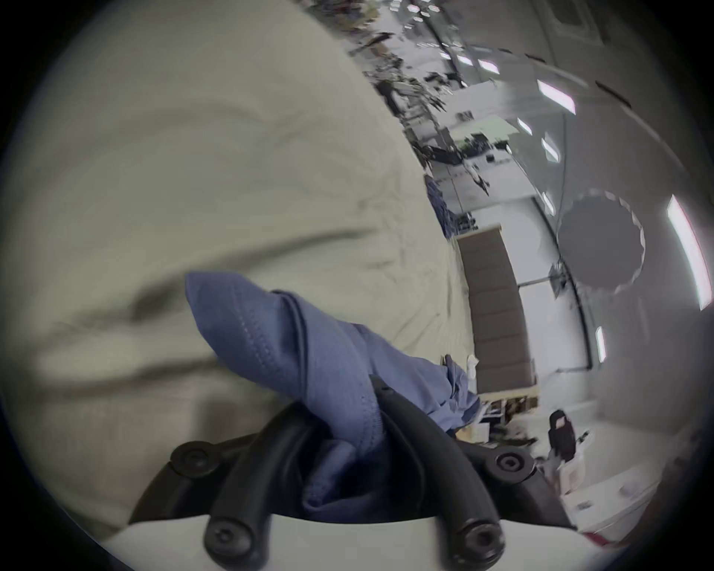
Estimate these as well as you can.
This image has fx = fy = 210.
Along the camera's viewing axis, the spot at 291,151 is 6.1 inches out.
The photo places the spot at 447,155 at a depth of 87.4 inches.
In this image, the depth of the spot at 209,404 is roughly 3.0 inches.
The estimated depth of the spot at 408,287 from the camera is 12.8 inches.
The spot at 447,155 lies at a distance from the spot at 449,139 of about 42.9 inches.
The extra depth of the spot at 405,323 over the spot at 235,392 is 7.8 inches.
Measured point to point, the spot at 408,287 and the spot at 405,323 are 2.5 inches apart.
The depth of the spot at 449,139 is 110.2 inches.
